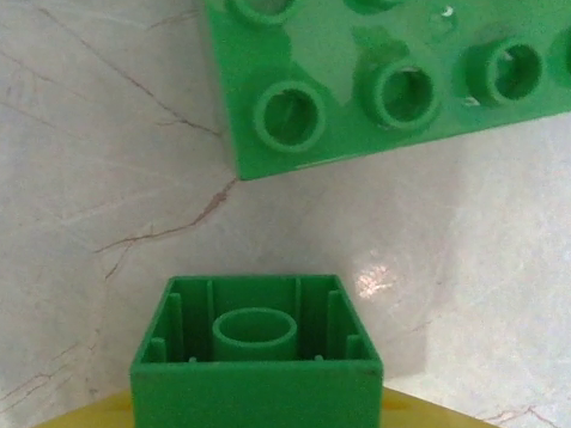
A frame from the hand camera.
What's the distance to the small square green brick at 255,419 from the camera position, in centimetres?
roughly 6.0 cm
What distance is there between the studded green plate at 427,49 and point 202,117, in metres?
roughly 0.037 m
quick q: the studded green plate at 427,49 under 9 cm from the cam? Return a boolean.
true
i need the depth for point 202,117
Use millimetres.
roughly 80 mm
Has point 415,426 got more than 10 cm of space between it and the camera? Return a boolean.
false
